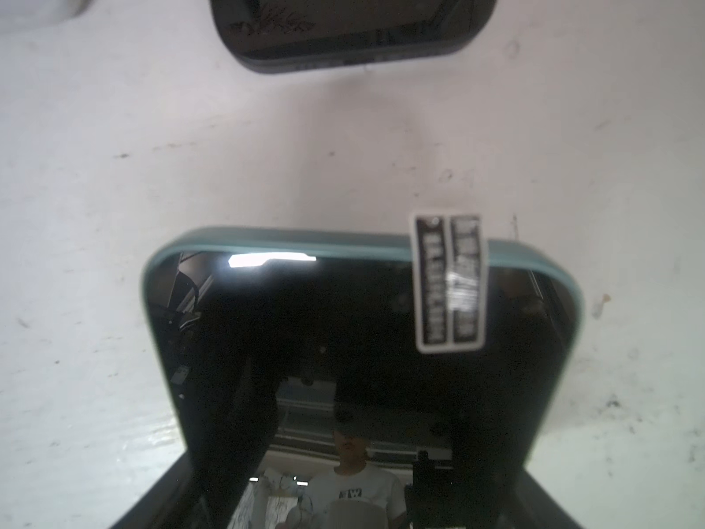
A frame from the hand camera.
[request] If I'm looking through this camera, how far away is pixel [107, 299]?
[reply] 9 cm
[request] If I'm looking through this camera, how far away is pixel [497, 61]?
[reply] 8 cm
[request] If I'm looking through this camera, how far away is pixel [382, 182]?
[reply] 9 cm
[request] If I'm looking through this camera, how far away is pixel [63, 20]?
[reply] 7 cm
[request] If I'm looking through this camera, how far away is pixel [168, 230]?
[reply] 9 cm
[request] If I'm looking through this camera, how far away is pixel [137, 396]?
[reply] 9 cm
